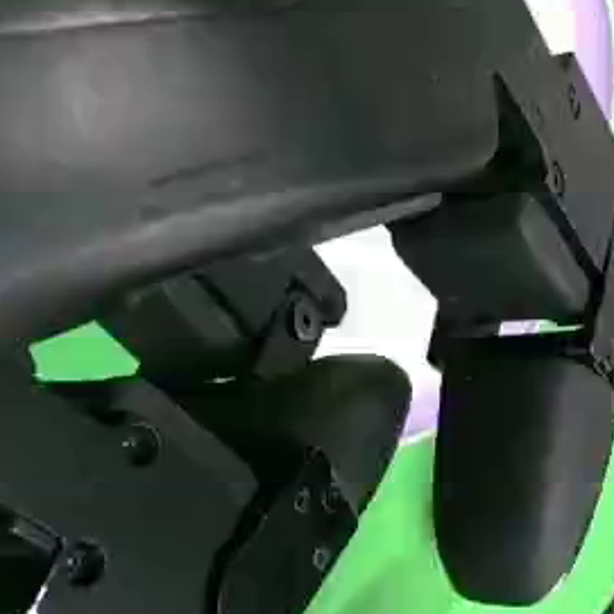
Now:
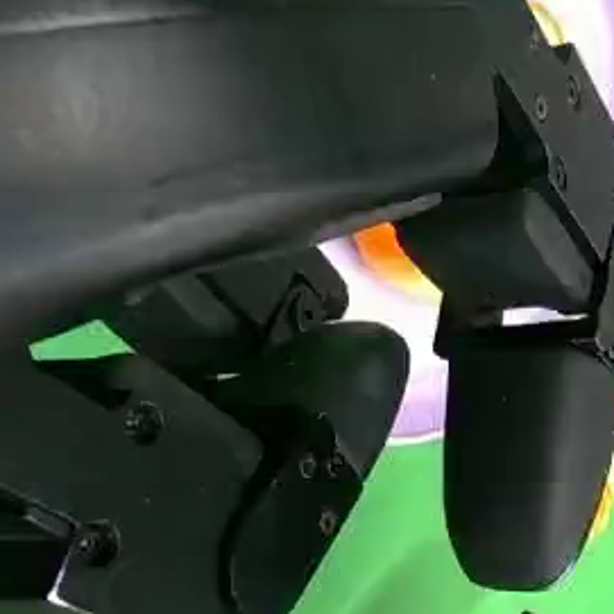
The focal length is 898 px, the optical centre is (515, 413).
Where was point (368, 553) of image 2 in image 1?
[336, 570]
